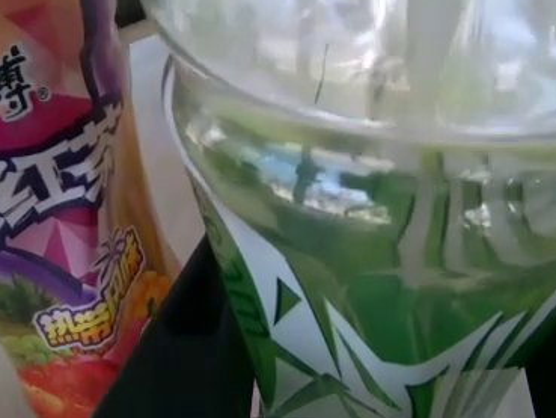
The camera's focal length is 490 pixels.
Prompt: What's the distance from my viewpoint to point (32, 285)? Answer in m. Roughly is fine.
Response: ~0.13 m.

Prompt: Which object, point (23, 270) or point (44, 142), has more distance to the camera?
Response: Point (23, 270).

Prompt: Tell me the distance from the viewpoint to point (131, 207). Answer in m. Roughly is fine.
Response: ~0.13 m.

